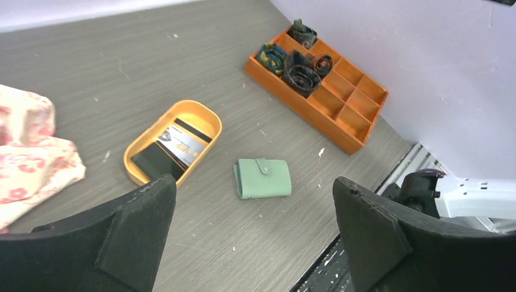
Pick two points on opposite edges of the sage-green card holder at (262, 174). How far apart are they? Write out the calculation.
Actual size ≈ 7.7 cm
Edges: (261, 158), (264, 197)
Size in the image = √((264 - 261)² + (197 - 158)²) = 39 px
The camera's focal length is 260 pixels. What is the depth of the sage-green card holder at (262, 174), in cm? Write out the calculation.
Depth = focal length × actual size / size in the image = 260 × 7.7 / 39 = 51.3 cm
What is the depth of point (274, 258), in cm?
46.7
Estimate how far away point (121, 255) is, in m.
0.089
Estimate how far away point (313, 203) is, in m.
0.551
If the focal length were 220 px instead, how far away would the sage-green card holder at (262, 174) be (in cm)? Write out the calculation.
Depth = focal length × actual size / size in the image = 220 × 7.7 / 39 = 43.4 cm
